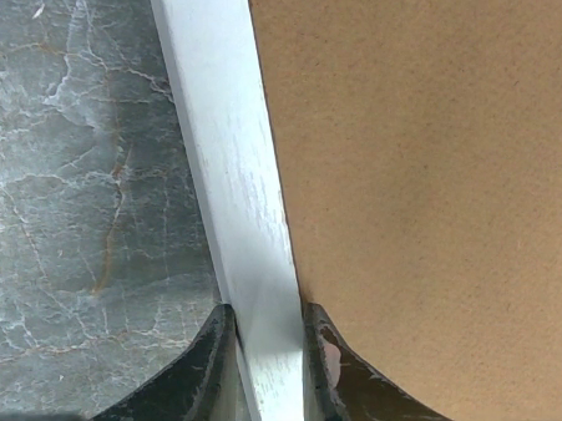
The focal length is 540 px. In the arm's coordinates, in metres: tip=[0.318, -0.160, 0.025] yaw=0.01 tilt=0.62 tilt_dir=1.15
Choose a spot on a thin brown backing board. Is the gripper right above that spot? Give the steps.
Thin brown backing board: pixel (535, 100)
Going straight down, the gripper lands at: (265, 310)
Error right in the image ≈ 0.078 m
Error up in the image ≈ 0.057 m
Image right, in the arm's axes = (cos(yaw), sin(yaw)) = (cos(0.01), sin(0.01)) = (1.000, 0.010)
Image up, in the arm's axes = (-sin(yaw), cos(yaw)) = (-0.010, 1.000)
Move = error right · image right + error up · image up = 0.078 · (1.000, 0.010) + 0.057 · (-0.010, 1.000) = (0.077, 0.058) m
Target = tip + move = (0.318, -0.160) + (0.077, 0.058) = (0.395, -0.102) m
Distance to move = √(0.077² + 0.058²) = 0.096 m
Lined up (within 0.02 m)? 0.096 ≥ 0.02, so no
